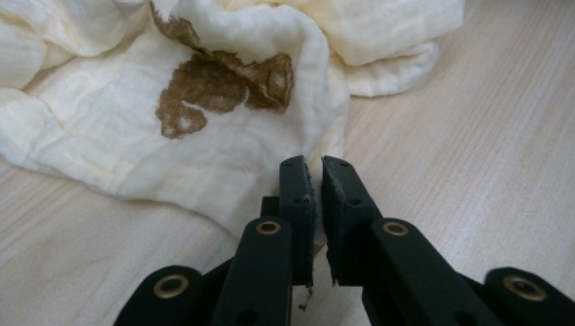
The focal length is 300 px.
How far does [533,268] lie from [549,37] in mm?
121

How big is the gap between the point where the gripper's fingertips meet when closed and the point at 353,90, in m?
0.050

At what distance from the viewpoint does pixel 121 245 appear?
107mm

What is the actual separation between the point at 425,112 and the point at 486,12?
0.255ft

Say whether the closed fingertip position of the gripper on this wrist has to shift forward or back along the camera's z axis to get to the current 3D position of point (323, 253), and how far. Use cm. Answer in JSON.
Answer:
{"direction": "back", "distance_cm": 2.1}

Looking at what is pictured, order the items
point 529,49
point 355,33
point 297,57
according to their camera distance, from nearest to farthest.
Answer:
point 297,57
point 355,33
point 529,49

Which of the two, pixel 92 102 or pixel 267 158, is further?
pixel 92 102

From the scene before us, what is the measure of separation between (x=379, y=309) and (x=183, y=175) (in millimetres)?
85

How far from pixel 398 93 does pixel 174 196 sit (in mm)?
107

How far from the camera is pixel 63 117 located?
126mm

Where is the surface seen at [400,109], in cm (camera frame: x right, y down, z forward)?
(5.1, -2.4, 13.3)

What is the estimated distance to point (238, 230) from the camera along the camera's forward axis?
101mm

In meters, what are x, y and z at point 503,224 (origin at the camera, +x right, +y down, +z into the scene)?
(0.084, 0.024, 0.113)

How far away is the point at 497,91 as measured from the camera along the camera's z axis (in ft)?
0.451

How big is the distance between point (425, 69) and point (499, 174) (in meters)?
0.056

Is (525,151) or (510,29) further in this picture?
(510,29)

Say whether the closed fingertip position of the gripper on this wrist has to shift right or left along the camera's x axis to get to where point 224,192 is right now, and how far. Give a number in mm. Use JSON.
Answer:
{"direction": "left", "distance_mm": 34}

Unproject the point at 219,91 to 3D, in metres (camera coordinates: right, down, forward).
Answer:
(-0.030, -0.031, 0.129)

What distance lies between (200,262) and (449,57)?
0.483ft

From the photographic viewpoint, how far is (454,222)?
114 millimetres

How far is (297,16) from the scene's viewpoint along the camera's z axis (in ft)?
0.302

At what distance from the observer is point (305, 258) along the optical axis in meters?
0.074

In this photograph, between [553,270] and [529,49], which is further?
[529,49]

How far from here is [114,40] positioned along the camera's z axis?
0.444 feet

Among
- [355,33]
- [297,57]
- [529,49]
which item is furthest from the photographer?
[529,49]

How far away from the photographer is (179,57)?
0.439 feet

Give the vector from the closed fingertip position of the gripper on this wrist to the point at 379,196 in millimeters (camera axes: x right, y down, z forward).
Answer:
(27, 6, 3)
